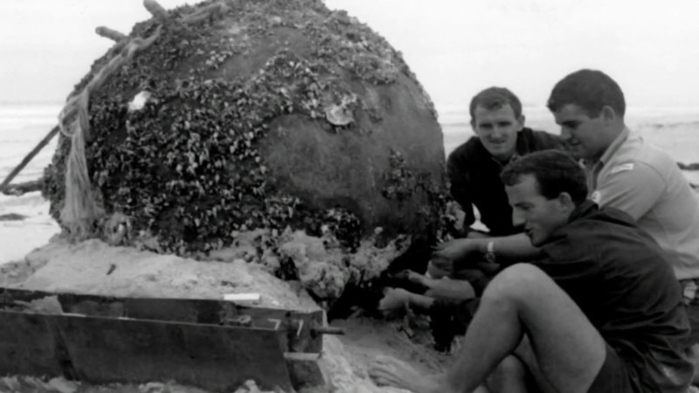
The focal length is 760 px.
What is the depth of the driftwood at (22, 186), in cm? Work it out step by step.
Opposite edges: (2, 192), (43, 184)
Actual size ≈ 21.6 cm
Apparent size = √((43 − 2)² + (192 − 184)²) = 42 px
Depth = focal length × actual size / apparent size = 760 × 21.6 / 42 = 390.9 cm
